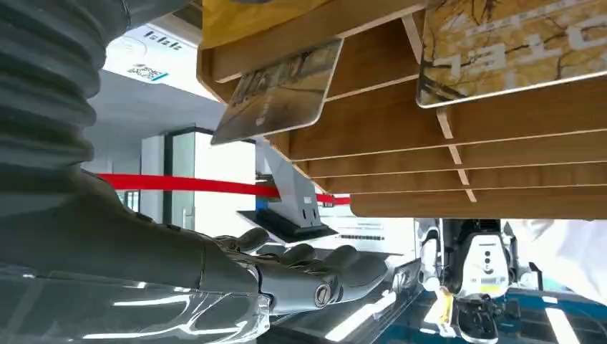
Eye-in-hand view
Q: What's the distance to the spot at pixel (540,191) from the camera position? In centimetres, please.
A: About 19.9 cm.
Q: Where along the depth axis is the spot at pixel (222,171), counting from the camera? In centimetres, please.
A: Maybe 358.5 cm.
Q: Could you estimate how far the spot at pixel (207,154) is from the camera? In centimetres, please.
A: 342.5 cm or so.
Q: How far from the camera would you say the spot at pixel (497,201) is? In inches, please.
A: I'd estimate 8.3 in.
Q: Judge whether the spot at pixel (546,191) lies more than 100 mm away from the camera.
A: yes
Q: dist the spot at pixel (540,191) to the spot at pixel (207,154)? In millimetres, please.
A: roughly 3458 mm
